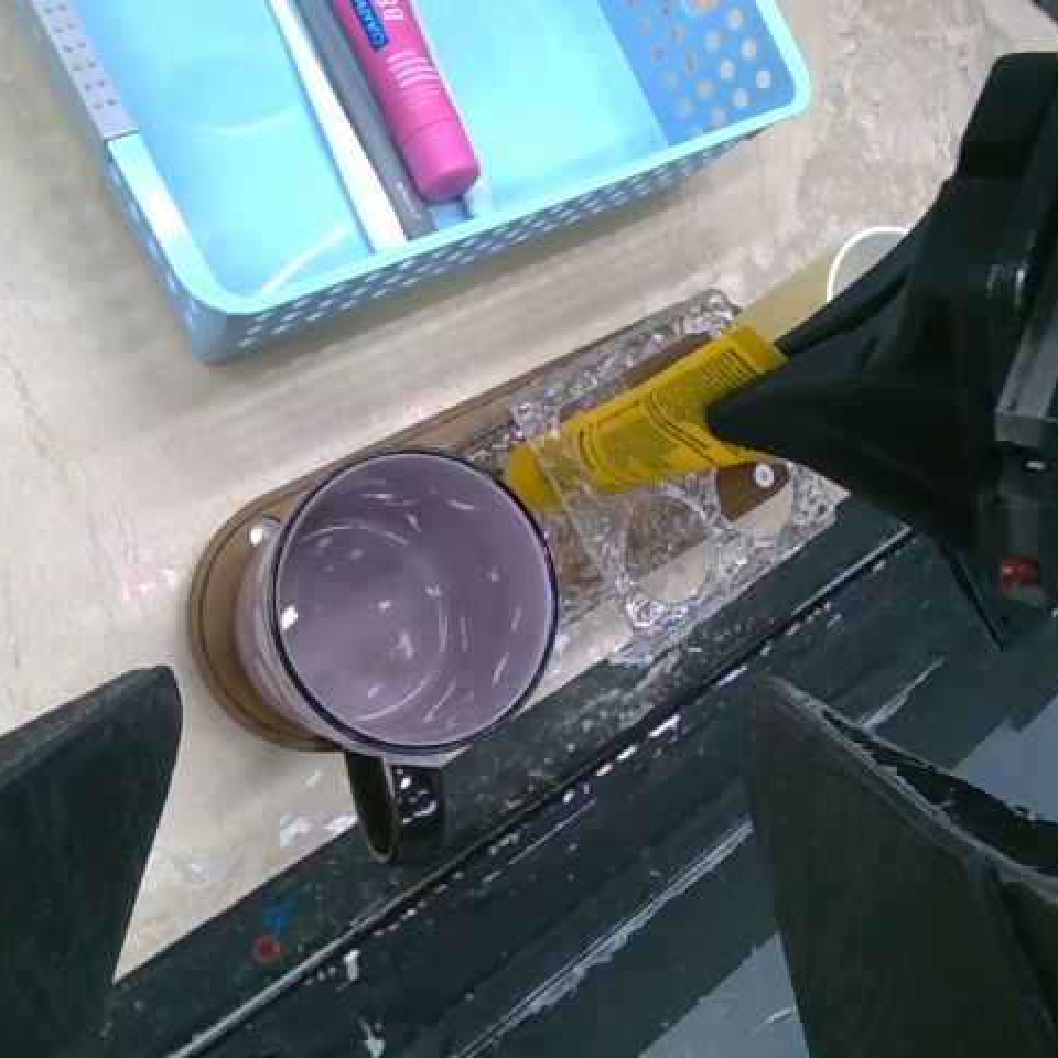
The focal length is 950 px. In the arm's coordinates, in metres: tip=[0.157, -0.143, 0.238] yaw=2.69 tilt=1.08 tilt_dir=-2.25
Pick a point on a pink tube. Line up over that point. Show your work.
Pink tube: pixel (404, 87)
Where the gripper would land: (290, 701)
Error right in the image ≈ 0.050 m
Error up in the image ≈ 0.255 m
Image right, in the arm's axes = (cos(yaw), sin(yaw)) = (cos(2.69), sin(2.69)) = (-0.900, 0.436)
Image up, in the arm's axes = (-sin(yaw), cos(yaw)) = (-0.436, -0.900)
Move = error right · image right + error up · image up = 0.050 · (-0.900, 0.436) + 0.255 · (-0.436, -0.900) = (-0.156, -0.208) m
Goal = tip + move = (0.157, -0.143) + (-0.156, -0.208) = (0.001, -0.351) m
Distance to move = √((-0.156)² + (-0.208)²) = 0.260 m
Lined up to begin with (within 0.02 m)? 0.260 ≥ 0.02, so no
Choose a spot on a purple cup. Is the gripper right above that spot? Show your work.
Purple cup: pixel (397, 594)
Where the gripper would land: (290, 701)
Error right in the image ≈ 0.052 m
Error up in the image ≈ 0.041 m
Image right, in the arm's axes = (cos(yaw), sin(yaw)) = (cos(2.69), sin(2.69)) = (-0.900, 0.436)
Image up, in the arm's axes = (-sin(yaw), cos(yaw)) = (-0.436, -0.900)
Move = error right · image right + error up · image up = 0.052 · (-0.900, 0.436) + 0.041 · (-0.436, -0.900) = (-0.065, -0.014) m
Goal = tip + move = (0.157, -0.143) + (-0.065, -0.014) = (0.092, -0.157) m
Distance to move = √((-0.065)² + (-0.014)²) = 0.066 m
Lined up (within 0.02 m)? 0.066 ≥ 0.02, so no
